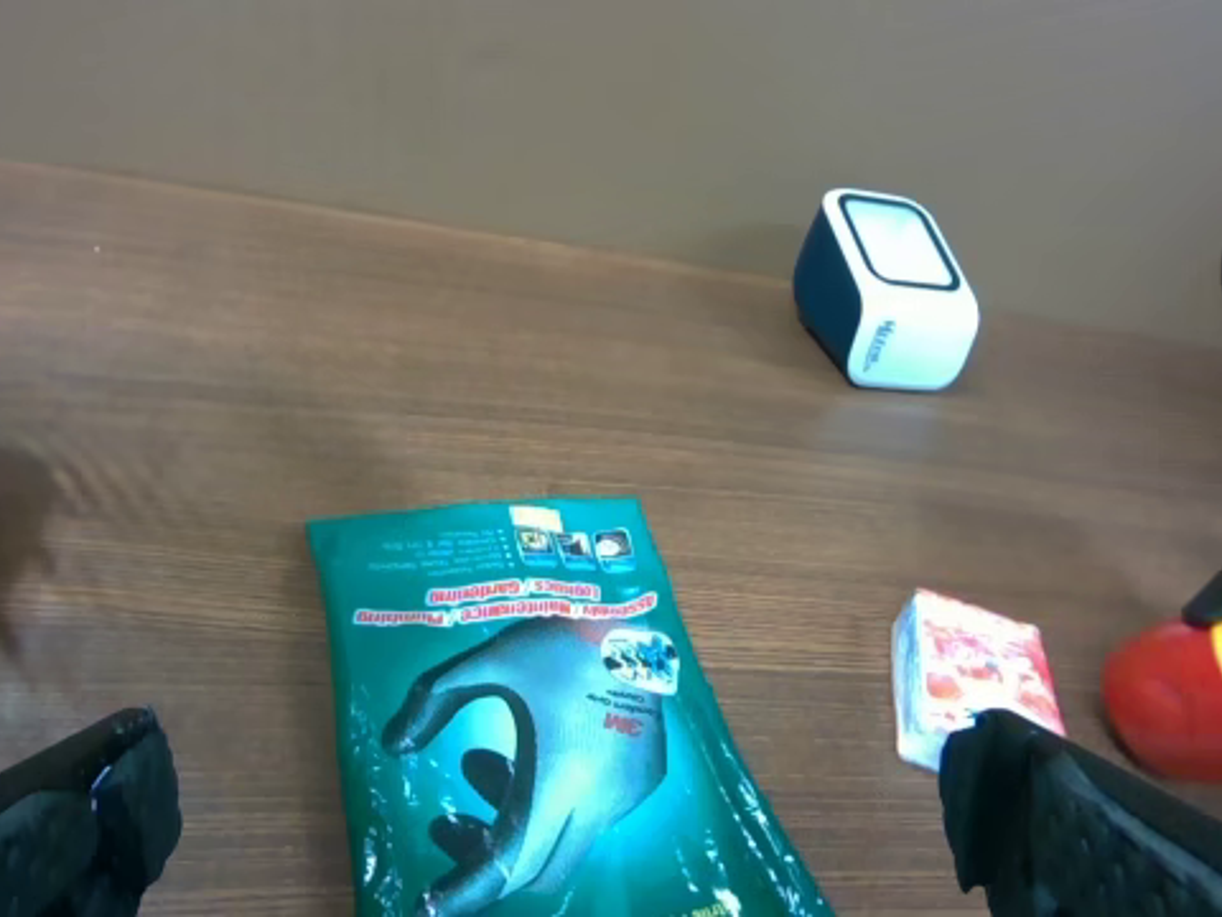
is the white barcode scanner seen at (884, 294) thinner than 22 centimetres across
yep
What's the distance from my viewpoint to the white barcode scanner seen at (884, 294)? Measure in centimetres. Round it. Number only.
51
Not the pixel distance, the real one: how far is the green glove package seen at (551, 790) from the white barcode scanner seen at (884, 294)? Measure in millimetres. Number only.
383
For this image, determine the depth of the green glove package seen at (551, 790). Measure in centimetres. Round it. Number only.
25
